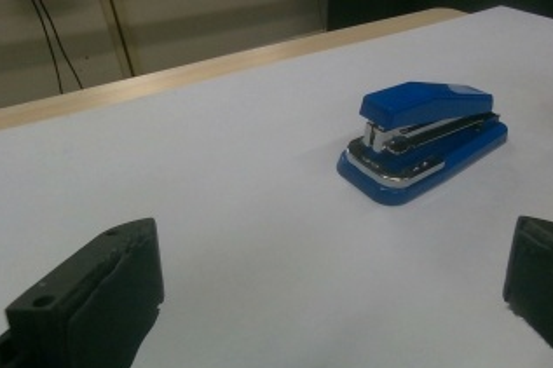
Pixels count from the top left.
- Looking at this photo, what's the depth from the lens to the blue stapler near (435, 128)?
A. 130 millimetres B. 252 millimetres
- B.
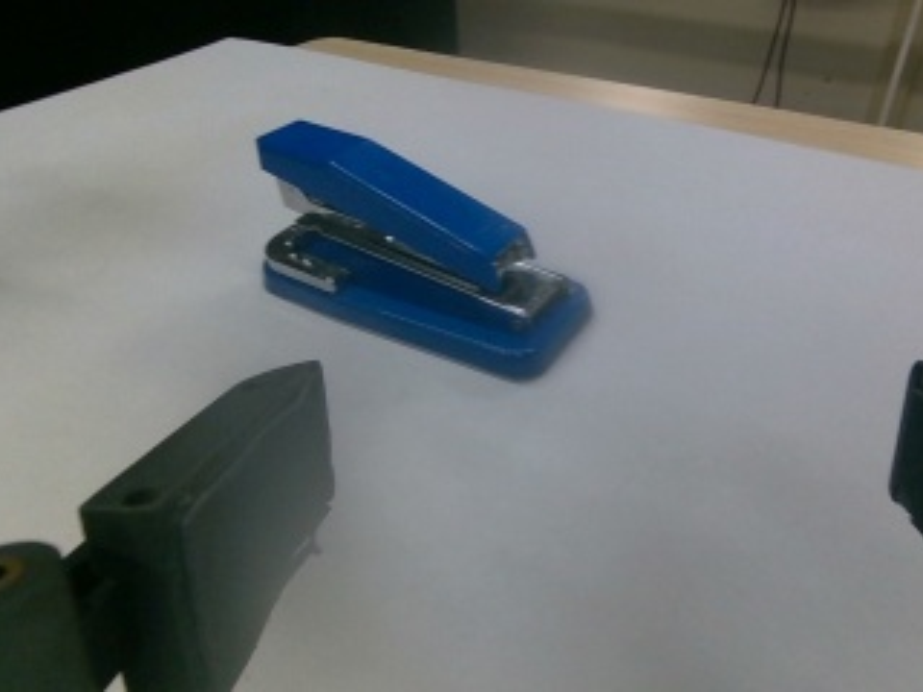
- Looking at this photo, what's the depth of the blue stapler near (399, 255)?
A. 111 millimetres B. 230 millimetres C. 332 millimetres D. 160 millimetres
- B.
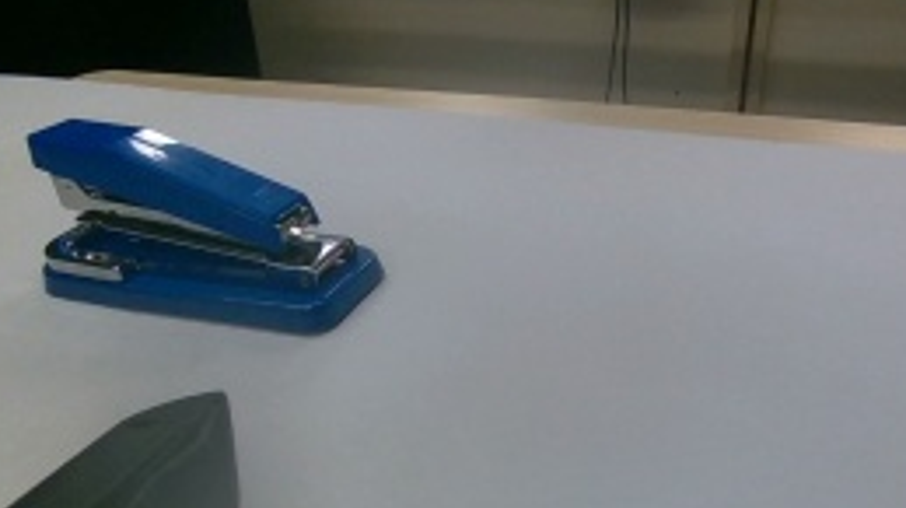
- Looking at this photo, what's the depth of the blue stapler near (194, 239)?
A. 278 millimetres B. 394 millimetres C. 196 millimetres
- A.
